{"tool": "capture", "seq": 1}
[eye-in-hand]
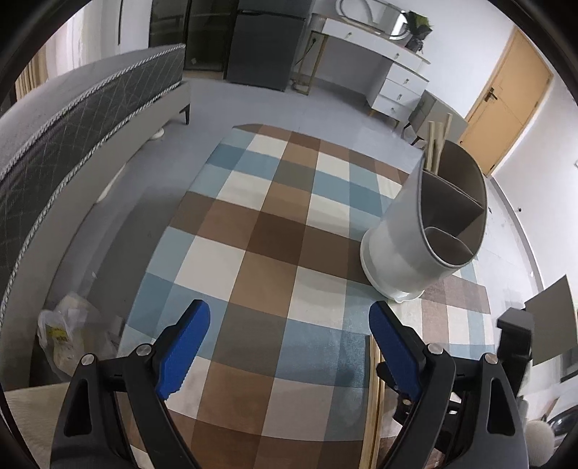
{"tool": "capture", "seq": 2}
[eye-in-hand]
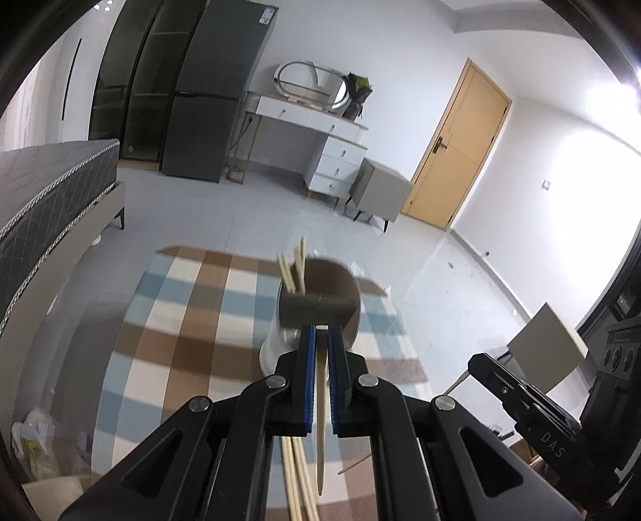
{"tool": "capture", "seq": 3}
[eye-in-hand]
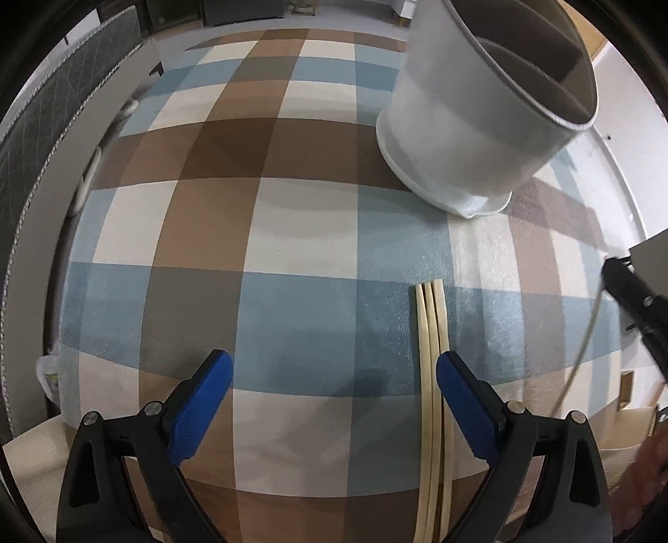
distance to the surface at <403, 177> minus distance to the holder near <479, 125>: 0.06 m
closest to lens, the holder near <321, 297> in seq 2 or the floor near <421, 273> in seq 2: the holder
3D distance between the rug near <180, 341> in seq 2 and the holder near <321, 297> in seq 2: 0.23 m
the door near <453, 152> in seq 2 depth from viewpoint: 2.31 m
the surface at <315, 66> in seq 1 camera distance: 1.40 m
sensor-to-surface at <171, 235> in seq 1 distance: 0.24 m
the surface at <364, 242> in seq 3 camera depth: 0.15 m
